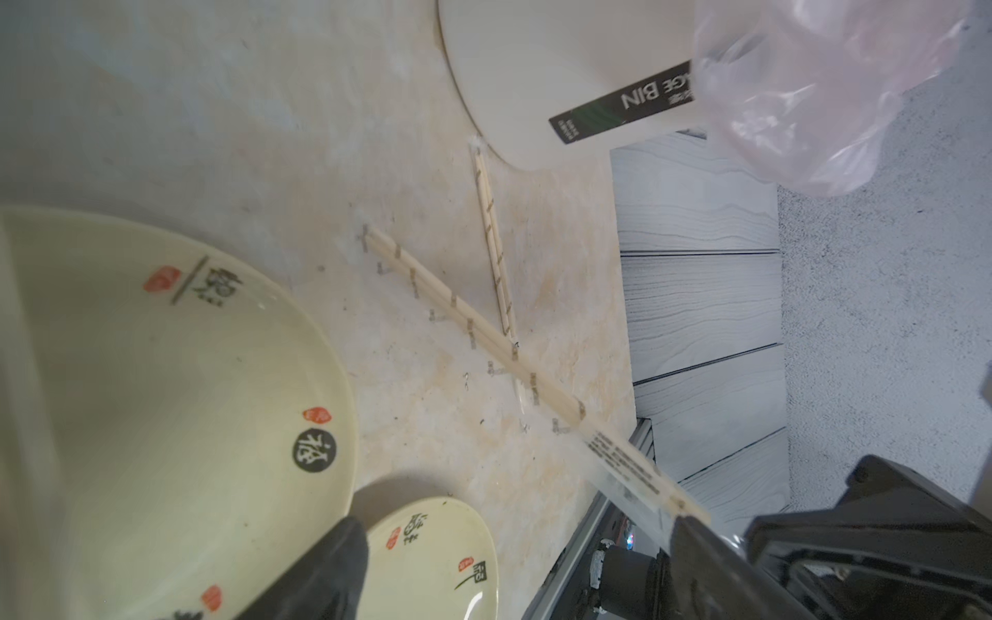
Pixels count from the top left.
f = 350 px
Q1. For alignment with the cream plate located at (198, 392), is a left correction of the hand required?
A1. Yes.

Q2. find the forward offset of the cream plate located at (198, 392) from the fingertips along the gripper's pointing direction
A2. 3.7 centimeters.

